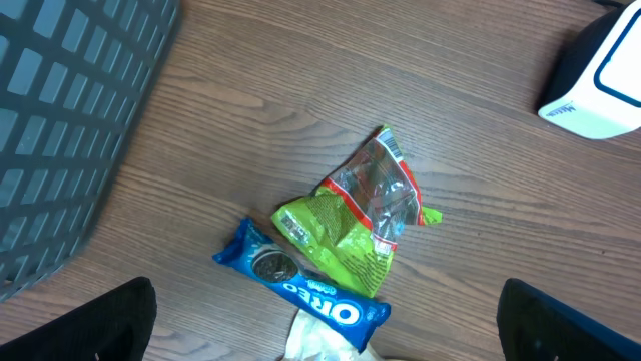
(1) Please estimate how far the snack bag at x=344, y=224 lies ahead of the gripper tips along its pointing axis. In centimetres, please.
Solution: 22.0 cm
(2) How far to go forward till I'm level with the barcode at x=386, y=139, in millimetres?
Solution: 269 mm
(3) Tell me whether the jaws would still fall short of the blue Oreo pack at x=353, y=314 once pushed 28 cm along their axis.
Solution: no
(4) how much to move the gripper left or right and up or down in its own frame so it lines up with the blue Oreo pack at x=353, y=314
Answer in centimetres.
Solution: right: 3.3 cm; down: 20.4 cm
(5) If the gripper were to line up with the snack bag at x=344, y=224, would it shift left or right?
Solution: right
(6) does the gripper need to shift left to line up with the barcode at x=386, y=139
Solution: no
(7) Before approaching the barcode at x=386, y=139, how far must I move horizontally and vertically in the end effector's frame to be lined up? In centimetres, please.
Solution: right: 7.0 cm; down: 4.4 cm
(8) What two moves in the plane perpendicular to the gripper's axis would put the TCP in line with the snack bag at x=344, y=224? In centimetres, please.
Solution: right: 2.4 cm; down: 12.0 cm
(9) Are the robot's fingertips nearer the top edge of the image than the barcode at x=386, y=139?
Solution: no
